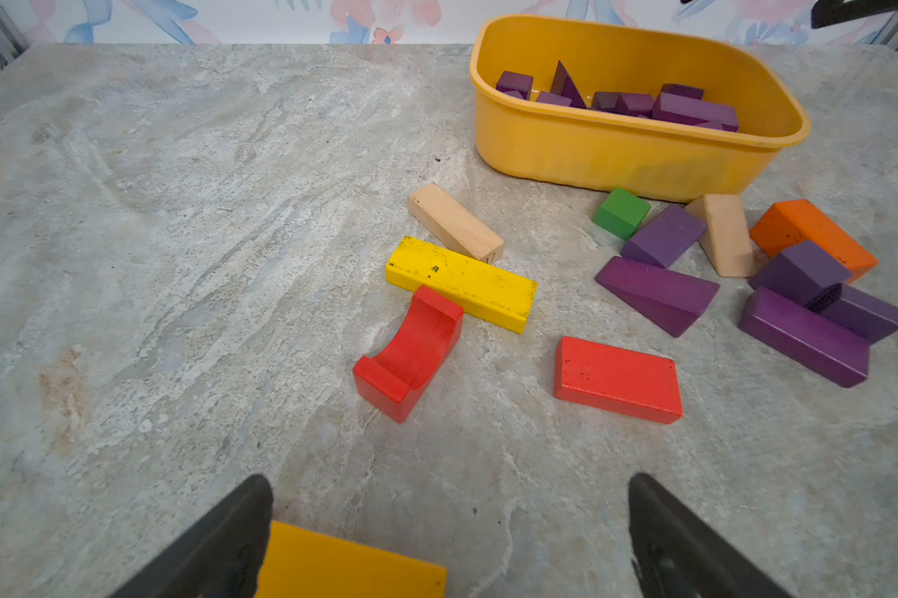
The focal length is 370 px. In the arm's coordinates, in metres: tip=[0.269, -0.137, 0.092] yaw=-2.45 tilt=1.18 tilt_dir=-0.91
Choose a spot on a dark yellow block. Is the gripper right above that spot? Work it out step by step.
Dark yellow block: at (348, 571)
Where the gripper would land: (440, 537)
Gap right in the picture ~ -0.036 m
Gap up in the picture ~ -0.012 m
Picture right, in the arm's axes = (cos(yaw), sin(yaw)) = (cos(-2.45), sin(-2.45)) = (-0.770, -0.638)
Picture up, in the arm's axes = (-sin(yaw), cos(yaw)) = (0.638, -0.770)
Move = gap right * picture right + gap up * picture up = -0.036 * (-0.770, -0.638) + (-0.012) * (0.638, -0.770) = (0.020, 0.032) m
Target = tip + move = (0.269, -0.137) + (0.020, 0.032) = (0.289, -0.105) m
Length of the move = sqrt(0.020**2 + 0.032**2) = 0.038 m
Lined up (within 0.02 m)? 0.038 >= 0.02, so no
